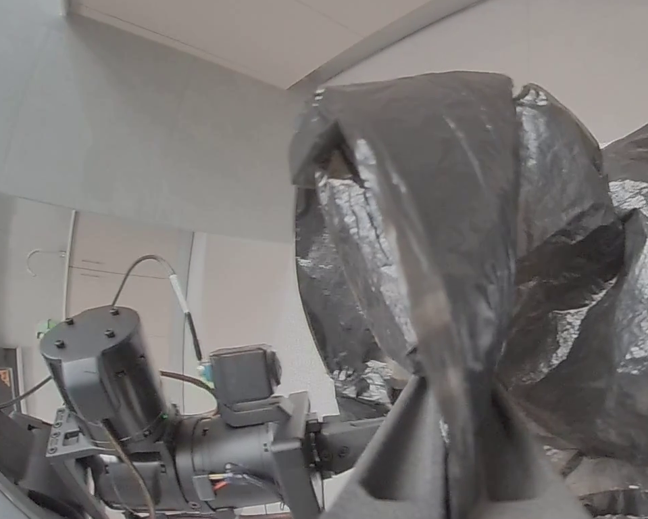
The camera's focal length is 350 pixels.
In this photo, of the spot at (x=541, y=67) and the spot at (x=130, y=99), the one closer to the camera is the spot at (x=541, y=67).
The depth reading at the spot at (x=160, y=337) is 2.32 metres.
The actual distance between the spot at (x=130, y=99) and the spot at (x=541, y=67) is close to 0.93 metres.
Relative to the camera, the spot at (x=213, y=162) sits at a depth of 0.95 metres.
